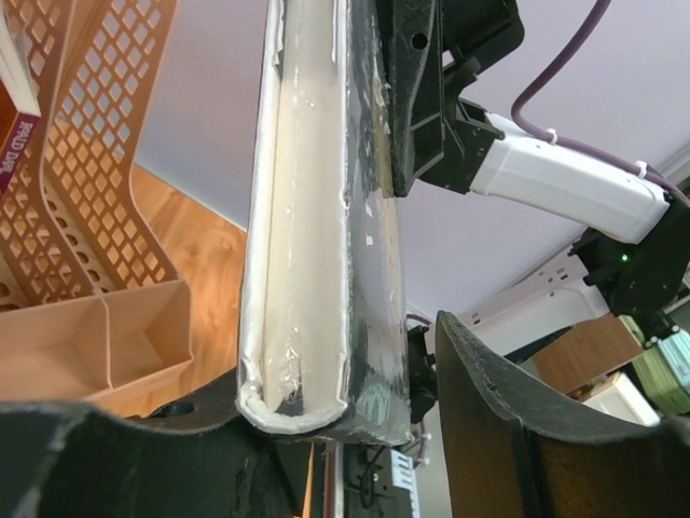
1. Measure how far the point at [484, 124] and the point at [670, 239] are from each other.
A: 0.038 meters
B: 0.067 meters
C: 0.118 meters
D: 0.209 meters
D
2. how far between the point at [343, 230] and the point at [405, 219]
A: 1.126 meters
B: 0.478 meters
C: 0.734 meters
C
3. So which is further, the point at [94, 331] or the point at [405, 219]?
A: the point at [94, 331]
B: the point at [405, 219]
B
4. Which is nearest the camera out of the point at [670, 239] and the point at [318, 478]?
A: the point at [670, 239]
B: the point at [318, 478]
A
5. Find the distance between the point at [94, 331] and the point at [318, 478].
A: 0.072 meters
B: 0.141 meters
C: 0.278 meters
C
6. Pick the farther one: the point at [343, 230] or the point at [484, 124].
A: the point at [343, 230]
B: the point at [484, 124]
B
